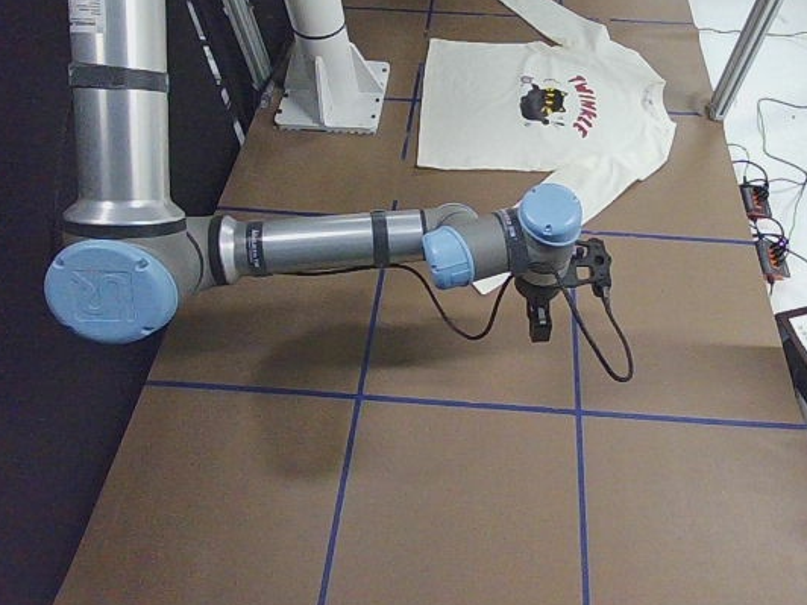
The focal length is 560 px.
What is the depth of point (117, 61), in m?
0.547
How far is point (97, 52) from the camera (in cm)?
54.1
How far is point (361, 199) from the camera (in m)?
1.284
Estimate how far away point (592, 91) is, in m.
1.504
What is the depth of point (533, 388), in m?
1.033
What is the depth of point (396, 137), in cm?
140.4
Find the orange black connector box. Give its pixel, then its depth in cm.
(754, 196), 138.1 cm
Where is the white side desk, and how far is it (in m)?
(785, 108), 1.622 m
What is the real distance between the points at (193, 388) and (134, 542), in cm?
25.1
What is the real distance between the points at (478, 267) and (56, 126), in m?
0.672
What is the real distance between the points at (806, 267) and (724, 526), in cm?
67.1
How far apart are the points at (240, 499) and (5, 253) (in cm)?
50.8
